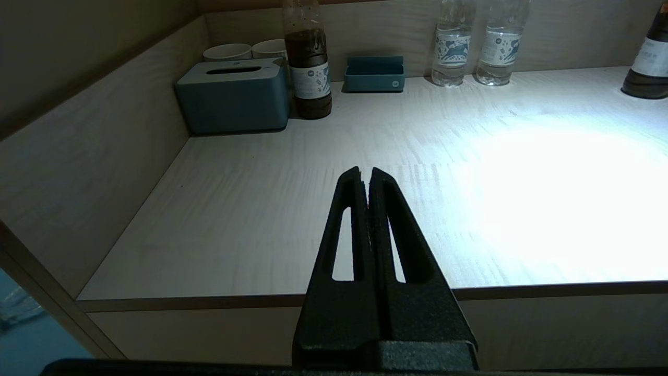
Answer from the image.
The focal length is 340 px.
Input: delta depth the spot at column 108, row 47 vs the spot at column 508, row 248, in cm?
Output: Around 6.2 centimeters, I think.
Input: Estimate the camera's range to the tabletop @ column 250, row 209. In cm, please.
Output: It's 40.9 centimeters away.
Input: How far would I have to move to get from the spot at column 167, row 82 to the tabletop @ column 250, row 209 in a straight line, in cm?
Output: Approximately 25.0 centimeters.
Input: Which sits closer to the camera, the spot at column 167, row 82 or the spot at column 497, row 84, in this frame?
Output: The spot at column 167, row 82 is nearer the lens.
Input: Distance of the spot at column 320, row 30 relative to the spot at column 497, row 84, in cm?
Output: roughly 36.5 centimeters
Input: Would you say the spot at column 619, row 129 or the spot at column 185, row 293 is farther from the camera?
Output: The spot at column 619, row 129 lies farther out.
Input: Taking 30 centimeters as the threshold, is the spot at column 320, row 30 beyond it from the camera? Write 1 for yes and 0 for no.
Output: 1
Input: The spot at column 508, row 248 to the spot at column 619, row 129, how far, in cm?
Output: Around 33.8 centimeters.
